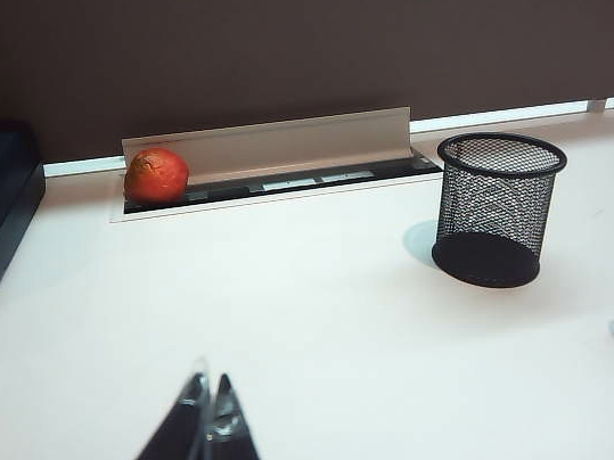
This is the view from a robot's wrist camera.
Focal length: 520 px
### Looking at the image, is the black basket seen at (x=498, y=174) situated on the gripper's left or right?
Right.

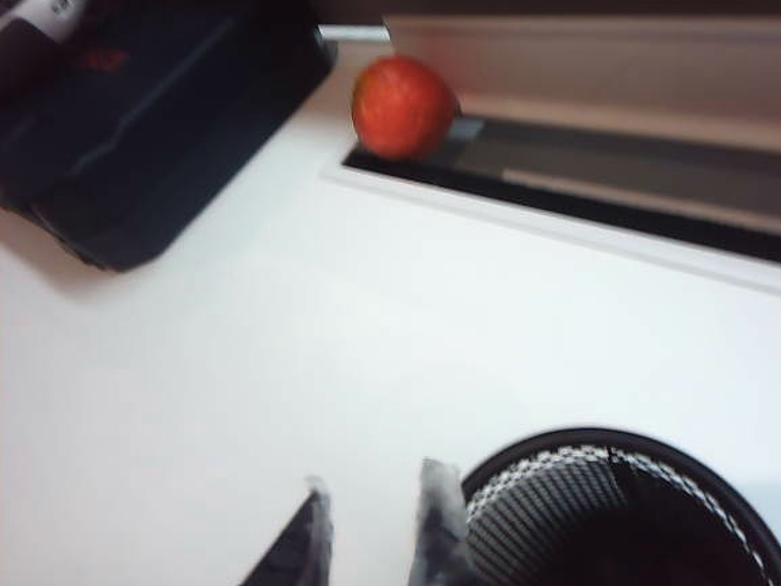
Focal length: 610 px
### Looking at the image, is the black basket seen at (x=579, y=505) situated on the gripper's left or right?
Right.

